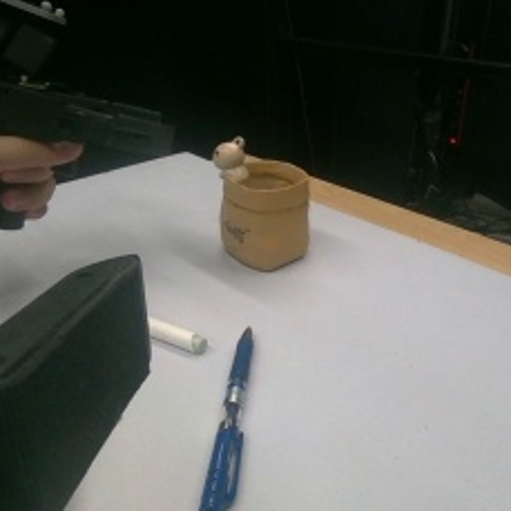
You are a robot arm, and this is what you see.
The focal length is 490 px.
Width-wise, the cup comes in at 0.075 m.
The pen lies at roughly 0.270 m from the camera.
